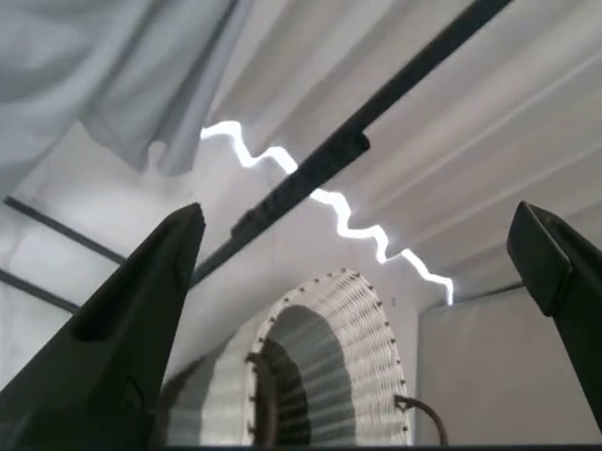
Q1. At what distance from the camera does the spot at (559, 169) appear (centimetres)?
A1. Around 104.7 cm

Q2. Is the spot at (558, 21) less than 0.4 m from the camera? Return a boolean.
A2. False

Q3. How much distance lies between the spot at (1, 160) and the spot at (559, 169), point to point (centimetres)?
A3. Around 120.8 cm

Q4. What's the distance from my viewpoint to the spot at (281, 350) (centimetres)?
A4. Around 92.9 cm

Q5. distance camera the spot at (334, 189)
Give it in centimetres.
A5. Around 138.1 cm

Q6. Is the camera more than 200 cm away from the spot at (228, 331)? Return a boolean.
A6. False

